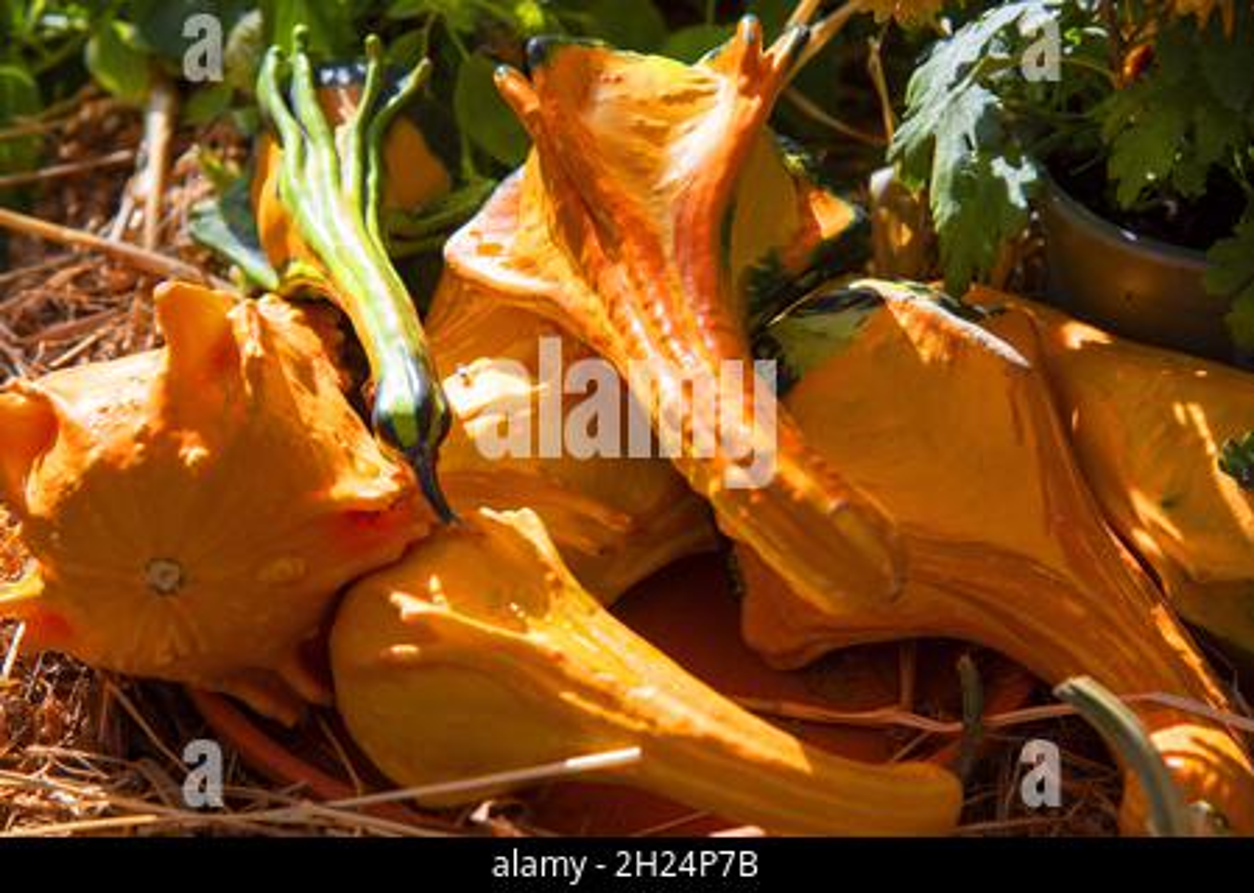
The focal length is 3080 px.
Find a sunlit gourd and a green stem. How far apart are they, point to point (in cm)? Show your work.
Sunlit gourd: pixel (576, 690), depth ≈ 77.2 cm
Green stem: pixel (1132, 752), depth ≈ 73.0 cm
Difference across the image ≈ 13.3 cm
Depth difference = 77.2 − 73.0 = 4.2 cm
Distance = √(difference across the image² + depth difference²) = √(13.3² + 4.2²) = 13.9 cm
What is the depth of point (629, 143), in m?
0.836
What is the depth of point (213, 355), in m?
0.796
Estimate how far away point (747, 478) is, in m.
0.766
